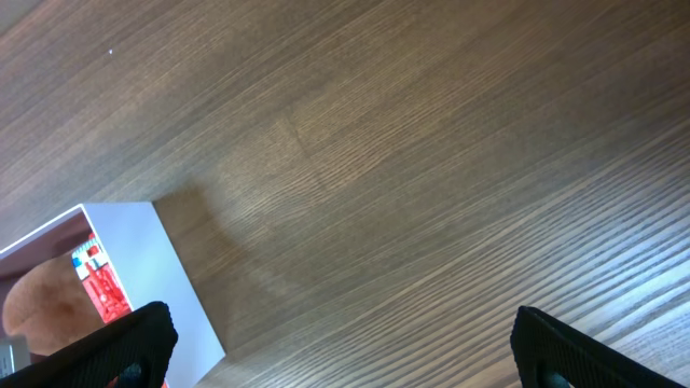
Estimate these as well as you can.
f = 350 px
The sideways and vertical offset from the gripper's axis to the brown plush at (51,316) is 27.0 centimeters left and 16.6 centimeters down.
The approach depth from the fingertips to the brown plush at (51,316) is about 17.0 centimeters.
